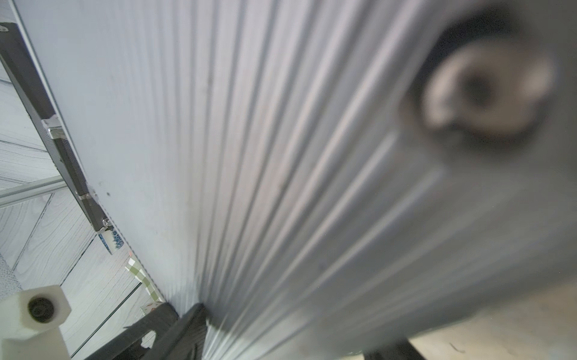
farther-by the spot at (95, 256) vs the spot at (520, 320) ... 18.8 inches
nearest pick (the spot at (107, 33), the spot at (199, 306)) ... the spot at (107, 33)
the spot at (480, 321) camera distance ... 3.1 inches
